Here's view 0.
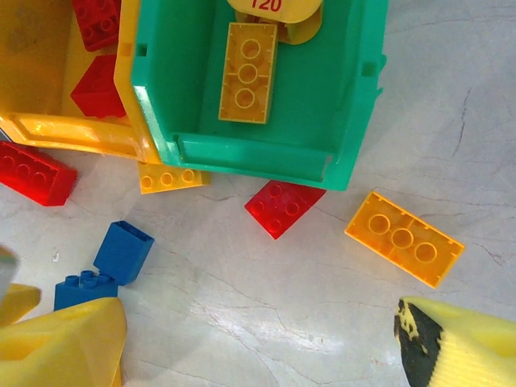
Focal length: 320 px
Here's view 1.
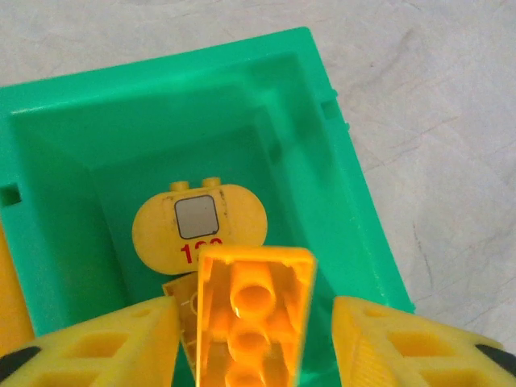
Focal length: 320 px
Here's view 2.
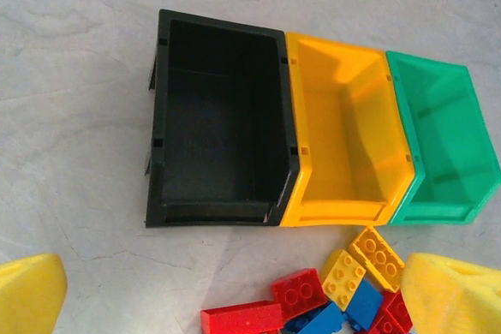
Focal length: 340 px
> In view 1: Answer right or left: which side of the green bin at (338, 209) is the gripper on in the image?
Left
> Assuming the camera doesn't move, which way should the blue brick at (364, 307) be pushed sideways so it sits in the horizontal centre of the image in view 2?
Left
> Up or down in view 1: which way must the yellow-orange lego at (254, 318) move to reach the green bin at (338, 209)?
Up
